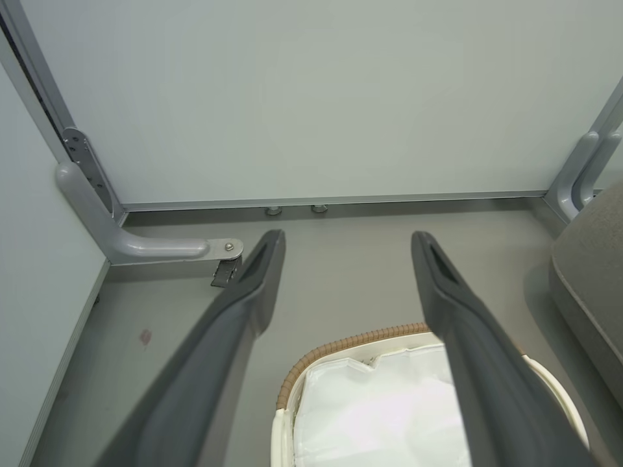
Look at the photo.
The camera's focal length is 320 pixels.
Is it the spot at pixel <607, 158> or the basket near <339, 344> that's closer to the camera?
the basket near <339, 344>
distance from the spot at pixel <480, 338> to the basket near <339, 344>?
12.4 inches
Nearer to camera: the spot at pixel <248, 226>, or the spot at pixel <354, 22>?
the spot at pixel <354, 22>
